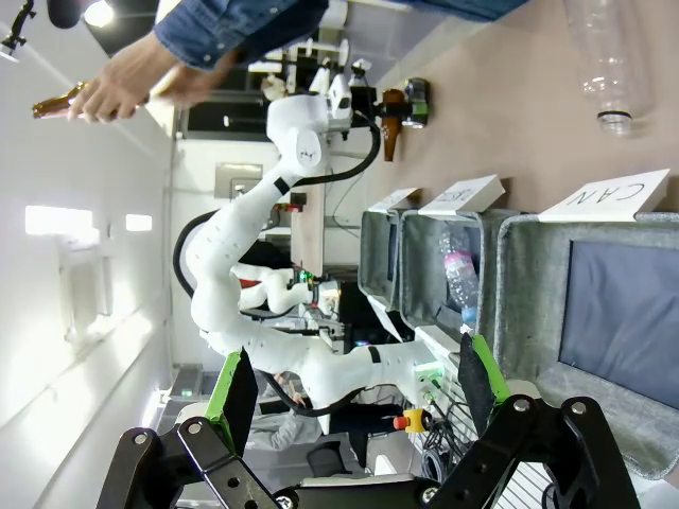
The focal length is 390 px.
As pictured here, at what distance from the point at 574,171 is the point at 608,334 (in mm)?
193

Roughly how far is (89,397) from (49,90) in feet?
7.80

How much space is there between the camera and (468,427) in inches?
29.54

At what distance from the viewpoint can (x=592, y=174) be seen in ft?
1.17

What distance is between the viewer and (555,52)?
38.0 cm

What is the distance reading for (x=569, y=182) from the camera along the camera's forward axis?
39.5cm

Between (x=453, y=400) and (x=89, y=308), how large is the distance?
292.8cm

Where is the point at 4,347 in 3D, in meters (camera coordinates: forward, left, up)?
(1.566, 1.842, -0.456)

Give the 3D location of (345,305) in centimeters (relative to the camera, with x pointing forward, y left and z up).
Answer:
(174.8, -5.9, -18.1)

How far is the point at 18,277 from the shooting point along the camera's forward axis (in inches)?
71.11

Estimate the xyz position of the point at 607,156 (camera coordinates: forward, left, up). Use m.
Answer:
(0.331, -0.297, 0.119)

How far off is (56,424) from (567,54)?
9.583 feet

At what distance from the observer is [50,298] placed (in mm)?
2145

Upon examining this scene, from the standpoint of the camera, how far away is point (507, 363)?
0.41 m

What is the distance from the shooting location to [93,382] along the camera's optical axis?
257.6 centimetres

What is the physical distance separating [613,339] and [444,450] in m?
0.66

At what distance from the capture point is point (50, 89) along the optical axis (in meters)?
2.16
